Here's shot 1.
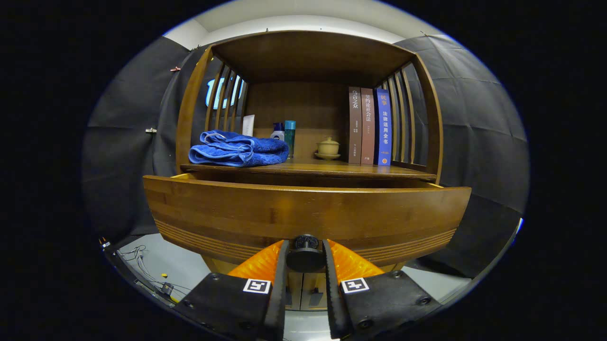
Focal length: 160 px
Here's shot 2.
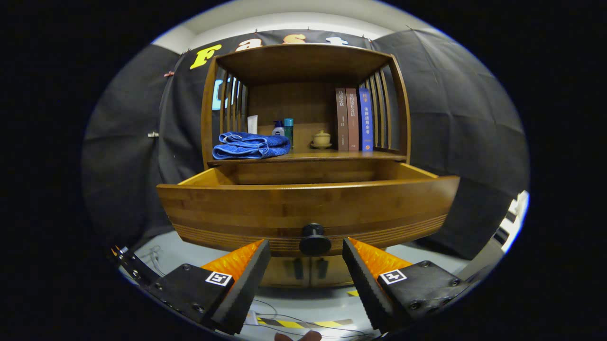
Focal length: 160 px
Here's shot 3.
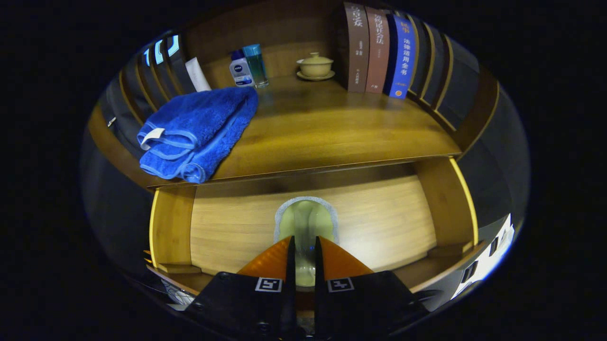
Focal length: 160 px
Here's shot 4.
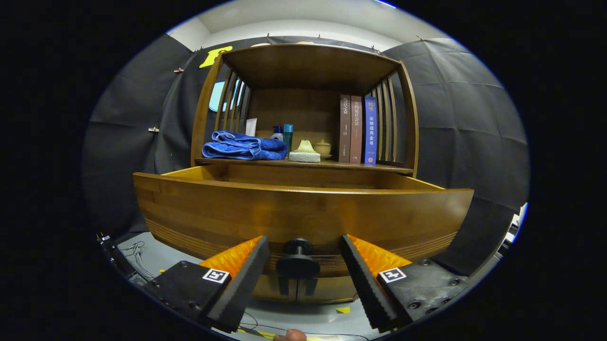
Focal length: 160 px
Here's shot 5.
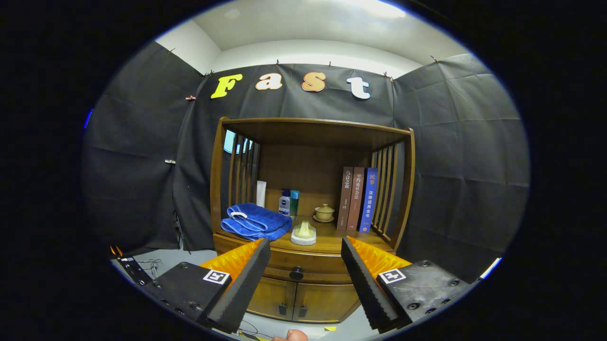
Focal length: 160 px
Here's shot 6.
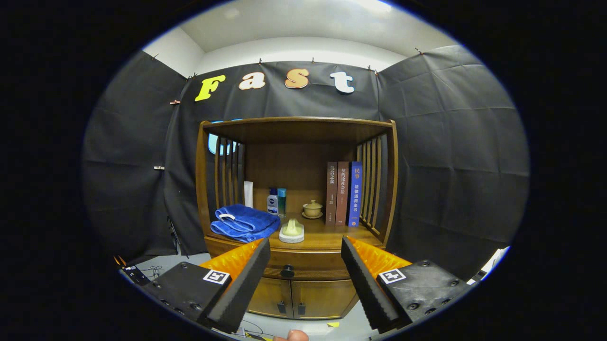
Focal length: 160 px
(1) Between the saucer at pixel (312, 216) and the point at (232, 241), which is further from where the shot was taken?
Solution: The saucer at pixel (312, 216)
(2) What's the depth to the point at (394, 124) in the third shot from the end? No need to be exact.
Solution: ~39 cm
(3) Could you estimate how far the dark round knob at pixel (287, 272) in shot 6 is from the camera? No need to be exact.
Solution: ~32 cm
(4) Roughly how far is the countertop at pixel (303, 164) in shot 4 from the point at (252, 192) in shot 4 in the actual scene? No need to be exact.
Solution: ~19 cm
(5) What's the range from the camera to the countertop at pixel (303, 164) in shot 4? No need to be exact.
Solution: ~31 cm
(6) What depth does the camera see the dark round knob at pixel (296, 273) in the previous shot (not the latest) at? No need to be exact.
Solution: ~32 cm
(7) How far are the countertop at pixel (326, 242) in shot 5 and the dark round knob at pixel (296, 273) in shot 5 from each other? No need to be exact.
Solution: ~15 cm
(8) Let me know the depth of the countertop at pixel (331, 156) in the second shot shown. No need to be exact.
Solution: ~36 cm
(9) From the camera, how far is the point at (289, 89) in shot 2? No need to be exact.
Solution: ~60 cm
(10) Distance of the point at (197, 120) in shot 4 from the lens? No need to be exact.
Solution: ~28 cm
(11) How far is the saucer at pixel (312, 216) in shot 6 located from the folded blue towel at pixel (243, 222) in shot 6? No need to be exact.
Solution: ~29 cm
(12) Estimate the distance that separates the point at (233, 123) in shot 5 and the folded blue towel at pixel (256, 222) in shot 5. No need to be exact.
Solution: ~34 cm
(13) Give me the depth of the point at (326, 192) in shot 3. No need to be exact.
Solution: ~25 cm
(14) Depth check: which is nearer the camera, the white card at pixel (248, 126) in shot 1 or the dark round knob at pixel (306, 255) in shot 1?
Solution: The dark round knob
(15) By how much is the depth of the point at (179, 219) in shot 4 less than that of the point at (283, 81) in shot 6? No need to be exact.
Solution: 92 cm
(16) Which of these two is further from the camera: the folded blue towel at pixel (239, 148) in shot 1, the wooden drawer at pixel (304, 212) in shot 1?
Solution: The folded blue towel
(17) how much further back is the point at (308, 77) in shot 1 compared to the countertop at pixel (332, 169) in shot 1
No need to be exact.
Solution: ~23 cm
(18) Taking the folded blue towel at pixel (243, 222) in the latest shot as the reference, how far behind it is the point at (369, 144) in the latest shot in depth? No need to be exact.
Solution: ~12 cm
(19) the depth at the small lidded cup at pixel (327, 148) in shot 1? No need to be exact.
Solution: ~48 cm
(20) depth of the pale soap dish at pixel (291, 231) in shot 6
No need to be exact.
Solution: ~41 cm
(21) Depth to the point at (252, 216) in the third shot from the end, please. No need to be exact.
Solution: ~13 cm
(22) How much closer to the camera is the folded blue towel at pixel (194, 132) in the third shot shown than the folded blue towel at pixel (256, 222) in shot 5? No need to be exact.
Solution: 29 cm
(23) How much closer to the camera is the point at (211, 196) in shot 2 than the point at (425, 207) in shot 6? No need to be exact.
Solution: 54 cm
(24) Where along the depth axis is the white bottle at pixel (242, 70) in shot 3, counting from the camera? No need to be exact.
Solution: ~25 cm
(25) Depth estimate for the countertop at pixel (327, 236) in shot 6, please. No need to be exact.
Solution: ~45 cm
